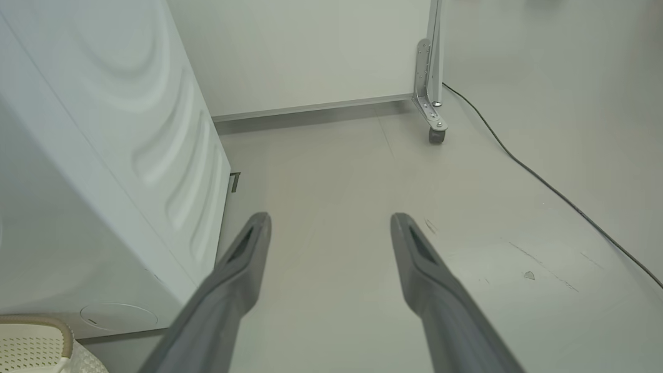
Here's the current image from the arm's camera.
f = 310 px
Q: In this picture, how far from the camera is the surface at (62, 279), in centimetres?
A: 38.0 centimetres.
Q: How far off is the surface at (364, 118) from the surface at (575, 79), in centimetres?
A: 79.8 centimetres.
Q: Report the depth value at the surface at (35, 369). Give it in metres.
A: 0.470 metres.
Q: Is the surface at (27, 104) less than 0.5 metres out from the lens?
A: Yes.
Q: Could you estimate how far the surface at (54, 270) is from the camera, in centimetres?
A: 36.8 centimetres.
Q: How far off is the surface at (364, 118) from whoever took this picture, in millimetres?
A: 1047 millimetres.
